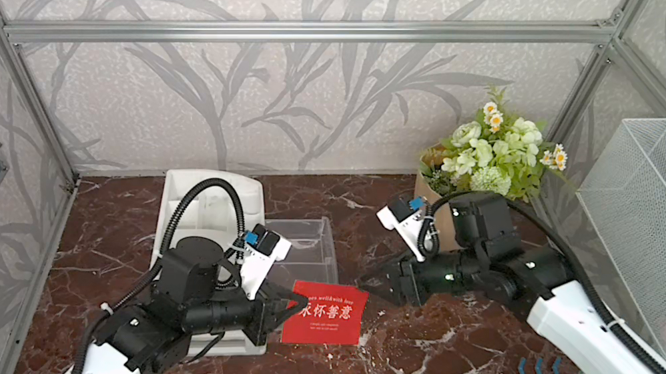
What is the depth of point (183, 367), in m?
0.916
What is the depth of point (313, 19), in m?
0.970
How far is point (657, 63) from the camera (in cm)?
88.9
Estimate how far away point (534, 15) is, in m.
0.969
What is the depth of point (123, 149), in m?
1.214
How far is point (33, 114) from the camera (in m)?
1.088
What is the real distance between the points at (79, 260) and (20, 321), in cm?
16.8
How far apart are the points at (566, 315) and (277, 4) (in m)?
0.737
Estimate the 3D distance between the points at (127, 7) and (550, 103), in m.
0.936
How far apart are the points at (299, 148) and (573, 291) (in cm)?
78.5
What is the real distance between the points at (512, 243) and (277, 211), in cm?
63.5
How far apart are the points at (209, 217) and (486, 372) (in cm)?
58.2
